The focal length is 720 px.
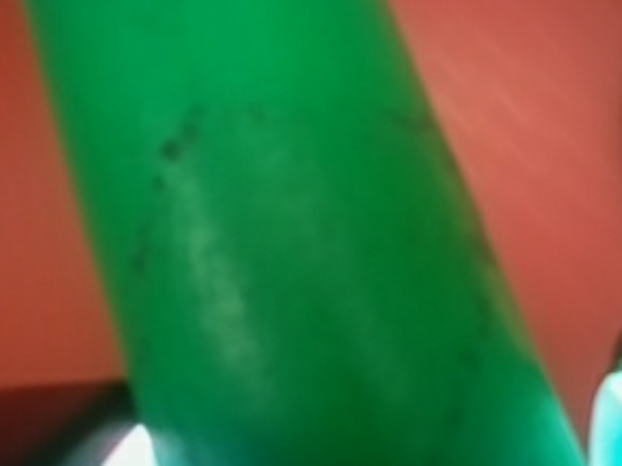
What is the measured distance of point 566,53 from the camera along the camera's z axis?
0.155 meters

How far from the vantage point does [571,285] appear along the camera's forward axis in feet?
0.522

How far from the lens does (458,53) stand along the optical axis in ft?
0.517

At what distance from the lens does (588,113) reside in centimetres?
15.5

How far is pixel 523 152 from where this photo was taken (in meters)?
0.157

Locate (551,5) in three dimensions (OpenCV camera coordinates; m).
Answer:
(0.054, -0.051, 0.155)

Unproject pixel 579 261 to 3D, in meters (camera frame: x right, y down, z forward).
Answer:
(0.061, 0.007, 0.158)

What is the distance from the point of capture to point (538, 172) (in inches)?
6.19

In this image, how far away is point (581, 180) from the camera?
0.156 metres

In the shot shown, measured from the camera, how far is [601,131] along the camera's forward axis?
0.508 feet

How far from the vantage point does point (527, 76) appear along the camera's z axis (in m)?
0.156
